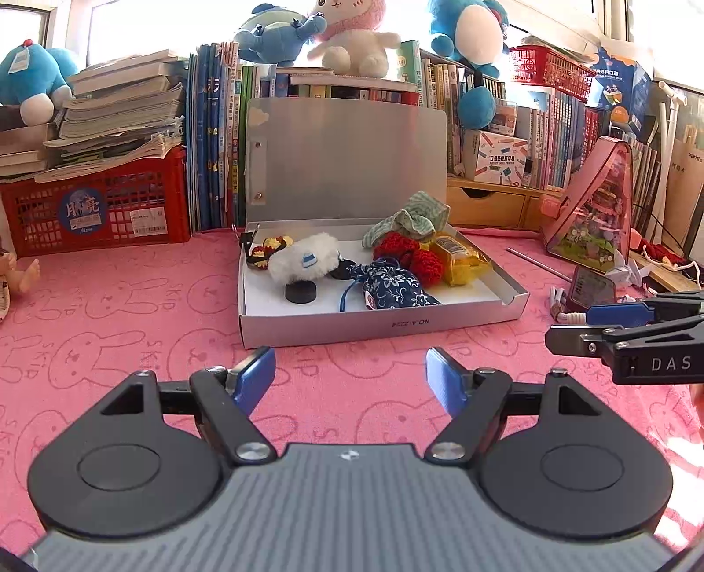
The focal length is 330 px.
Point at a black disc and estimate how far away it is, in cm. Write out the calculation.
Pixel: (300, 291)
Edge pixels: (284, 292), (316, 292)
Size in the image = 316 - 284 = 32 px
Physical size ~ 3.3 cm
Depth = focal length * physical size / size in the image = 330 * 3.3 / 32 = 34.0 cm
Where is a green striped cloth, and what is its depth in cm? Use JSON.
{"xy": [414, 220], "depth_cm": 41.2}
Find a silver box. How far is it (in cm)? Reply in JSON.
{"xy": [379, 328], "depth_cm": 28.8}
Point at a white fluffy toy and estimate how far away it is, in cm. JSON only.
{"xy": [304, 262], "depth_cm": 33.2}
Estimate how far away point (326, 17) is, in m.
0.451
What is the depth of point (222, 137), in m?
0.420
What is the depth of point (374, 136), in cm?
46.7
